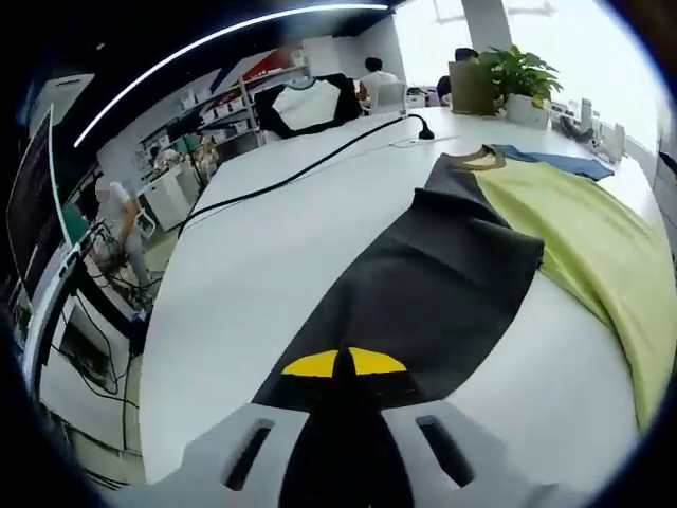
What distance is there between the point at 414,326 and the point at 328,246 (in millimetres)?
110

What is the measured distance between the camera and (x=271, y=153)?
614mm

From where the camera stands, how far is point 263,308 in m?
0.161

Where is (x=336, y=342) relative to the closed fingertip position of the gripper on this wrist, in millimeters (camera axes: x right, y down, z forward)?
(-3, 4, 1)

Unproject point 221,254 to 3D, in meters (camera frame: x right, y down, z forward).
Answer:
(-0.147, 0.004, 0.233)

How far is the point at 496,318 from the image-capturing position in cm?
11.3

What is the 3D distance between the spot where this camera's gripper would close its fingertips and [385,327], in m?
0.027

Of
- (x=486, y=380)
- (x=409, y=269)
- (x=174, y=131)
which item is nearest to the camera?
(x=486, y=380)

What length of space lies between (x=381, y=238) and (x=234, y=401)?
17.2 cm

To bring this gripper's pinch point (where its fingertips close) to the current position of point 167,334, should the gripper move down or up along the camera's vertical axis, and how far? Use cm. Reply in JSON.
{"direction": "down", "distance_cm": 3.1}

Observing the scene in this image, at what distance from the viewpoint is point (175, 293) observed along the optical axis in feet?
0.645

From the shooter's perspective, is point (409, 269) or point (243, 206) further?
point (243, 206)

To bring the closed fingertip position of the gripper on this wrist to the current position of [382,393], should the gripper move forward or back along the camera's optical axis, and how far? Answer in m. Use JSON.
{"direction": "back", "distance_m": 0.057}

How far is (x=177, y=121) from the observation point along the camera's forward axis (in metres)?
2.225

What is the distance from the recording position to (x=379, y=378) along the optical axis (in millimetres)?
78

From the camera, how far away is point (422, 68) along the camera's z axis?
2.633m

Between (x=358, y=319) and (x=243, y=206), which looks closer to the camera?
(x=358, y=319)

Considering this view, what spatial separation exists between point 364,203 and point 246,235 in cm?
14.6

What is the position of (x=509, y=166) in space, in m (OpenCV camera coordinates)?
(0.256, -0.132, 0.259)

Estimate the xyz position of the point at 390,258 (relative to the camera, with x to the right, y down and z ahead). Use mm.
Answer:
(34, 6, 167)

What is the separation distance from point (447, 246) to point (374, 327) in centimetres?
9.0

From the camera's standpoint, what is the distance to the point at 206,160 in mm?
3178

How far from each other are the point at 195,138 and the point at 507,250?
3.926 metres

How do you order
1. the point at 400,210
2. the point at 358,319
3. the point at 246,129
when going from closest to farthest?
the point at 358,319
the point at 400,210
the point at 246,129

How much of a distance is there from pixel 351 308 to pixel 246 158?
0.759 m

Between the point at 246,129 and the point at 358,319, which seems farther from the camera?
the point at 246,129

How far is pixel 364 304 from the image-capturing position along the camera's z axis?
0.464 ft
